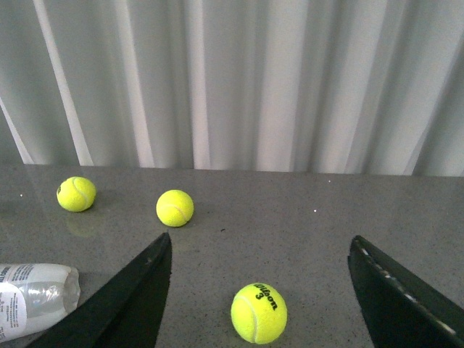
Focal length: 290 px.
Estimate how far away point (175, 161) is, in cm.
74.9
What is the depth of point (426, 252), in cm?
49.5
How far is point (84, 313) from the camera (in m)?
0.064
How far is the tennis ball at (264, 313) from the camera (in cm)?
33.7
